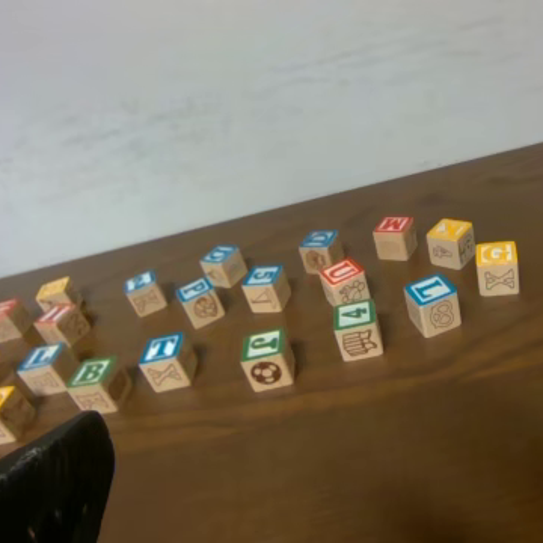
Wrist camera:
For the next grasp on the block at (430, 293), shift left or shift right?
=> right
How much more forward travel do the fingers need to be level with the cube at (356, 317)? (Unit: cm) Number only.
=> 23.1
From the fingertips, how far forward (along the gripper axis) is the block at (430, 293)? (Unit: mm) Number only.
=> 241
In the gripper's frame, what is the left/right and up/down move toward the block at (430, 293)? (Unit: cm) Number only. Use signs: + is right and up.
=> [5.8, -9.0]
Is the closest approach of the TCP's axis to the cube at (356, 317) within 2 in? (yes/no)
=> no
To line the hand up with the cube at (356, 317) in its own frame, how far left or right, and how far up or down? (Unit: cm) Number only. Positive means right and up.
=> [0.6, -10.4]
